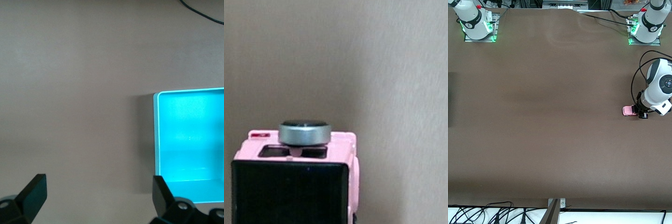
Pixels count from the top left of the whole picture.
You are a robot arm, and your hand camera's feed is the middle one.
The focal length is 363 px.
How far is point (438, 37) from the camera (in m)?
0.166
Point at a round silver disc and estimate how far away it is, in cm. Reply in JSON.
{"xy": [302, 133], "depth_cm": 13.2}
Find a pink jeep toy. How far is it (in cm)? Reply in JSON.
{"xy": [293, 220], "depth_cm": 12.0}
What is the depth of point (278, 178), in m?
0.119
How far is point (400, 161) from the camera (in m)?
0.171
